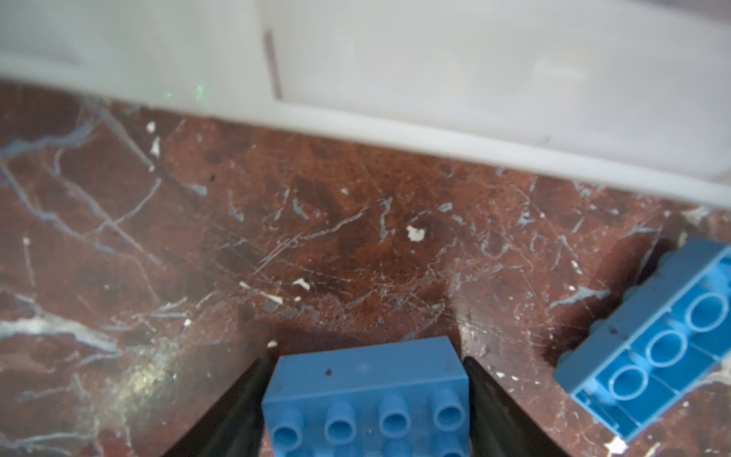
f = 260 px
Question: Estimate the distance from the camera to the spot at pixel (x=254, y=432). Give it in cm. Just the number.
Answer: 8.3

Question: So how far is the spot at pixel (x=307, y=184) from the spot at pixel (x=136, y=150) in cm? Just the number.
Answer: 5.3

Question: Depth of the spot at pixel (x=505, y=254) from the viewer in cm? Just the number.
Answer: 8.9

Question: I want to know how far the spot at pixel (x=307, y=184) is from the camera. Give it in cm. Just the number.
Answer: 8.2

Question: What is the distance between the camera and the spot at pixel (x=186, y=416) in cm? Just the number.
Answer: 10.1

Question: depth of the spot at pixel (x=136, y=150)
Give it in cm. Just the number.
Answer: 7.9

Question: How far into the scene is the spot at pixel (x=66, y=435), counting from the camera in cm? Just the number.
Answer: 10.1

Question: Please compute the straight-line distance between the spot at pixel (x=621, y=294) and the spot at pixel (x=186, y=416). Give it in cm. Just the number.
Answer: 17.1

